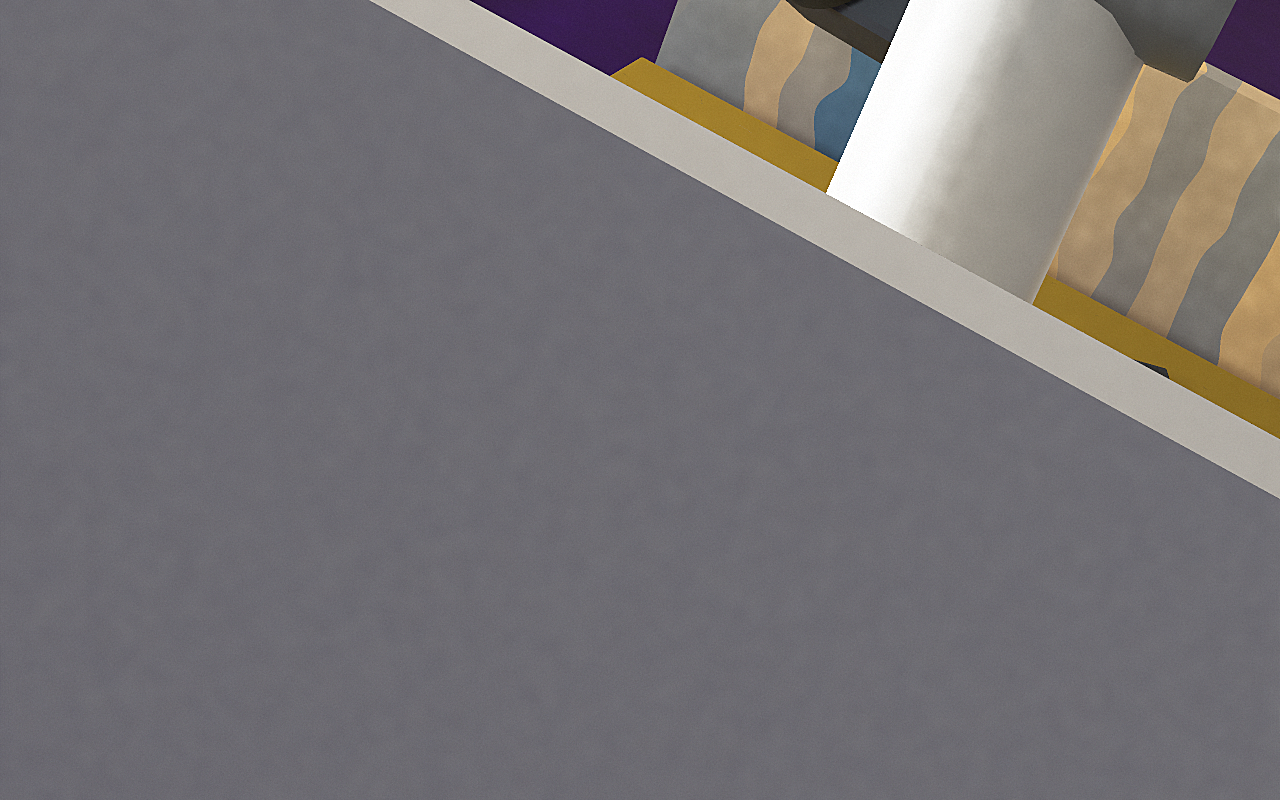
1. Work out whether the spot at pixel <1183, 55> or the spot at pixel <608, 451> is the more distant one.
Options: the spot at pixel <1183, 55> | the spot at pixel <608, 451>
the spot at pixel <1183, 55>
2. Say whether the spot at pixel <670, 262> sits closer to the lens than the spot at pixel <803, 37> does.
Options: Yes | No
Yes
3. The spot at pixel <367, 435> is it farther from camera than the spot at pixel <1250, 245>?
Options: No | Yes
No
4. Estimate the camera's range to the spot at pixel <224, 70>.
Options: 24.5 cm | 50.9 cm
50.9 cm
